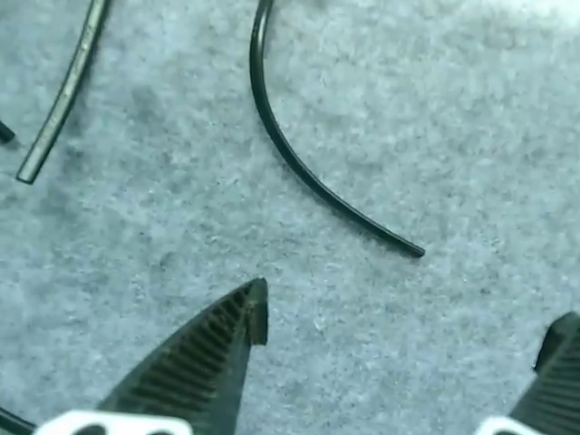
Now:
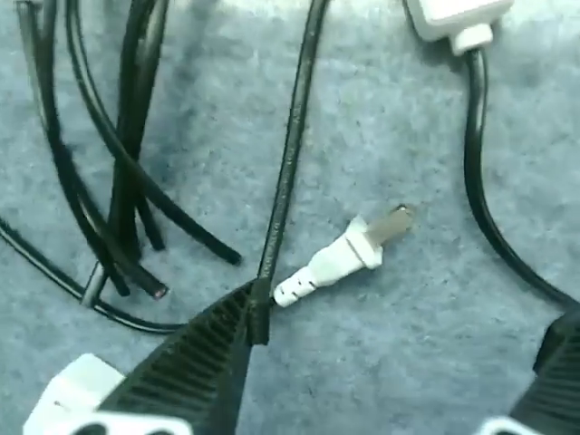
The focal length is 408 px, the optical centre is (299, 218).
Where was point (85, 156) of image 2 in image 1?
out of view
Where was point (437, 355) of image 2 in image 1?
[222, 253]
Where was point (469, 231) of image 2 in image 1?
[261, 135]
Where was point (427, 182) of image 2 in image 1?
[223, 81]
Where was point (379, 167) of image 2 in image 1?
[178, 61]
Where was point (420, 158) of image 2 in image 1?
[218, 58]
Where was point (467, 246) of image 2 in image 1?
[258, 148]
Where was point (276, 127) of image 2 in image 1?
[78, 9]
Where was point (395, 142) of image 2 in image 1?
[196, 40]
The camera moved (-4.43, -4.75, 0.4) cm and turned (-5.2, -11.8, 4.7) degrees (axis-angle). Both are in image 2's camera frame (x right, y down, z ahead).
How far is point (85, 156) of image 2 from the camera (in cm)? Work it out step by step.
Same point in image 1: out of view, so can't triangulate
Depth by eye ≈ 15.1 cm
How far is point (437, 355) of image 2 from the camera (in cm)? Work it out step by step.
Same point in image 1: (222, 253)
Lens distortion: small
Corrected for the turn = (222, 253) rotated by (5.2, 11.8, -4.7) degrees = (309, 218)
Parallax in y = 218 - 355 = -137 px
Pixels from centre = 218 - 218 = 0 px
Depth = (focal length · move down - pixels from centre · move ahead) / parallax = (408 · (-4.75) - 0 · 0.4) / (-137) = (-1938 - 0) / (-137) = -1938 / (-137) = 14.1 cm
